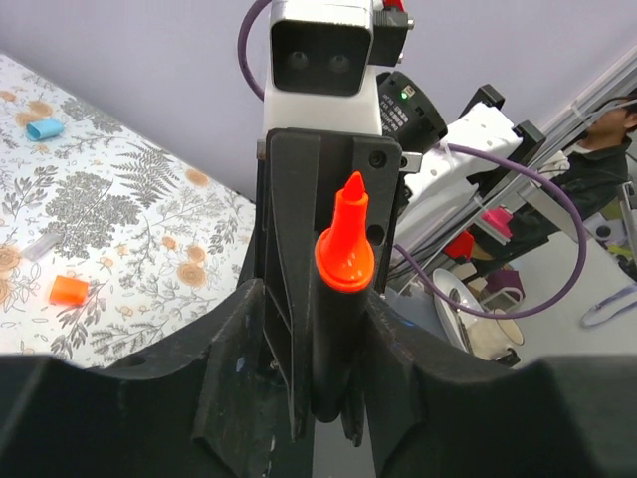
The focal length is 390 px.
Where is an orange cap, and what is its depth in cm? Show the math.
Location: (343, 253)
Endpoints: (338, 191), (347, 292)
Size in the image = √((347 − 338)² + (292 − 191)²) = 101 px
Actual size ≈ 2.5 cm
Distance from the camera = focal length × actual size / size in the image = 390 × 2.5 / 101 = 9.7 cm
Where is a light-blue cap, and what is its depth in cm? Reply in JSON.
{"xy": [43, 129], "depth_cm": 50.8}
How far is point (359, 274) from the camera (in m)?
0.098
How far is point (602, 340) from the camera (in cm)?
202.9
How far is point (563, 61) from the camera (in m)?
0.584
